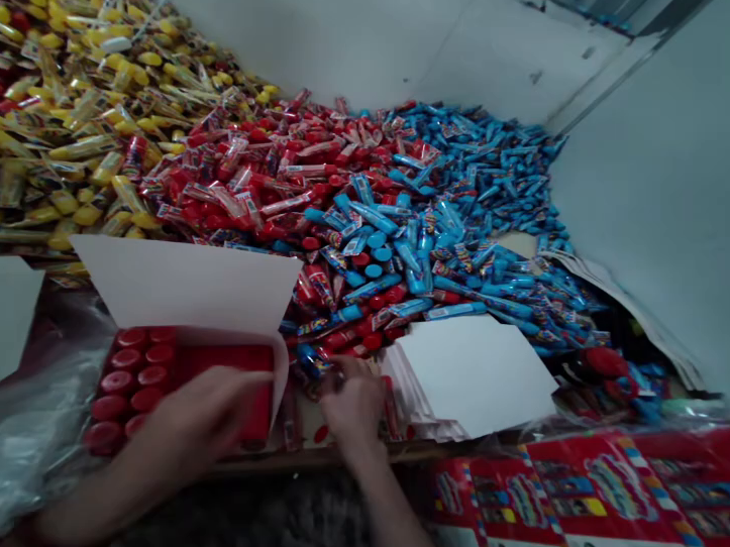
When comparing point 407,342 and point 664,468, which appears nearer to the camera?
point 664,468

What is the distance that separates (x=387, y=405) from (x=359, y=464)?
0.150 metres

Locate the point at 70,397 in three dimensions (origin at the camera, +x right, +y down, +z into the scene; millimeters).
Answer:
(-337, 186, 359)

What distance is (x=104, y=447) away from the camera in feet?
0.942

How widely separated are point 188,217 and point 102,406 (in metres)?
0.331

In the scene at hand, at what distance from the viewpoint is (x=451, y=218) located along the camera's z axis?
690 millimetres

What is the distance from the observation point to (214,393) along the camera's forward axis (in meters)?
0.227

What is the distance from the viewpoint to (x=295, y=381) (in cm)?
46.2

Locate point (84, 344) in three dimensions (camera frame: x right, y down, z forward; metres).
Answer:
(-0.358, 0.120, 0.397)

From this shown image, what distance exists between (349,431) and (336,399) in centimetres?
4.4

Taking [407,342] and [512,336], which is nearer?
[407,342]

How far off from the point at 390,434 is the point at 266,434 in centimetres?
17.0

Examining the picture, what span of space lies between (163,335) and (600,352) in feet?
2.007

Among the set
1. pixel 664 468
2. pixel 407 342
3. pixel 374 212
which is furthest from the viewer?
pixel 374 212

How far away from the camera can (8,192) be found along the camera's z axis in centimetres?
42.6

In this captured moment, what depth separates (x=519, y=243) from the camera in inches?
39.64

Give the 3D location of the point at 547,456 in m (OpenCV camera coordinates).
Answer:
(0.180, 0.239, 0.333)

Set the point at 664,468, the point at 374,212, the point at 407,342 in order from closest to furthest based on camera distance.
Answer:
the point at 664,468 → the point at 407,342 → the point at 374,212

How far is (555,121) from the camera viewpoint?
114.7cm

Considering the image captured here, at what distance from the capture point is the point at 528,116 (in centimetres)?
115.1

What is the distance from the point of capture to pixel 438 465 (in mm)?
460

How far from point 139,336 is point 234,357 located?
0.399 feet
